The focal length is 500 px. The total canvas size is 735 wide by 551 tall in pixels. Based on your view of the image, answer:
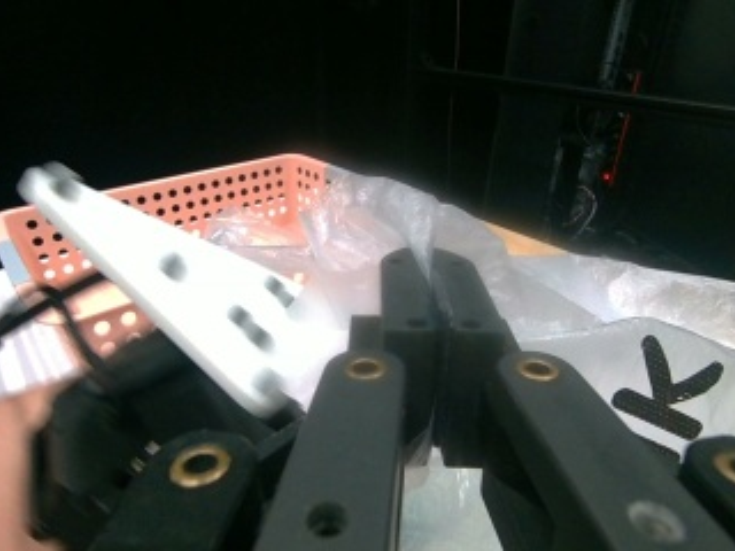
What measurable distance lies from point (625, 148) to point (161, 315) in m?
2.101

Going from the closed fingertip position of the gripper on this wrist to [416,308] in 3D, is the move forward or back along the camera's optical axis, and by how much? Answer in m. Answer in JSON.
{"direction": "back", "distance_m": 0.024}

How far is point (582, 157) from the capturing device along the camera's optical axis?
6.133 ft

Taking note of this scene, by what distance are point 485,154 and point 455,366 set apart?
1689mm

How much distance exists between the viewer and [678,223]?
5.524 feet

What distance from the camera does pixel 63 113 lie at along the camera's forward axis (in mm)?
1034

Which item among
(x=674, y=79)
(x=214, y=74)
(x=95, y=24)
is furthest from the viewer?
(x=674, y=79)

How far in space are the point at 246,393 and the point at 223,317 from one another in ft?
0.072

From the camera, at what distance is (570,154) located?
6.083 ft

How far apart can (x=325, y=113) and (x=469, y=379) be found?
148.2 cm

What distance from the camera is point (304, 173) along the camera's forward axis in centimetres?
55.3

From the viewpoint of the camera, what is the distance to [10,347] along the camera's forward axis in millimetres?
386

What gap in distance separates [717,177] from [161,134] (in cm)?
163.0

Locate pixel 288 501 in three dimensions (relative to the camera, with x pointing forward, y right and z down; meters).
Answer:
(0.050, -0.008, 0.023)

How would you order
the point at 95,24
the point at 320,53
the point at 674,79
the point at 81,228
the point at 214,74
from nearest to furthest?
the point at 81,228, the point at 95,24, the point at 214,74, the point at 320,53, the point at 674,79

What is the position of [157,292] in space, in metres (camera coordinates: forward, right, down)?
(0.113, -0.047, 0.004)

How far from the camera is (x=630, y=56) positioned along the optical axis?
5.543 ft

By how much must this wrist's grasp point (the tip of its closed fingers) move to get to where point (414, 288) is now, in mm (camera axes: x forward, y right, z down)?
(-16, -3, -4)

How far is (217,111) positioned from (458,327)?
4.290 ft

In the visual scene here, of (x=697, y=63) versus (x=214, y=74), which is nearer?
(x=214, y=74)

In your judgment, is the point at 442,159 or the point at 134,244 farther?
the point at 442,159

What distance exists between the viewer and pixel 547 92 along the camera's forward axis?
1.119 meters

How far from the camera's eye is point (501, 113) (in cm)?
163.5

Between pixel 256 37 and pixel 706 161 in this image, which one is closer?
pixel 256 37

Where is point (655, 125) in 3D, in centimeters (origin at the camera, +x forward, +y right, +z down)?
(174.2, 103.0, -53.8)

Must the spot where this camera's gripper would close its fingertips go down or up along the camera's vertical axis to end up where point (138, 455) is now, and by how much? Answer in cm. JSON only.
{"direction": "down", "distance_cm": 4.2}

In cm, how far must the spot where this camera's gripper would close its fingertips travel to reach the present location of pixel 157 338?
6.6
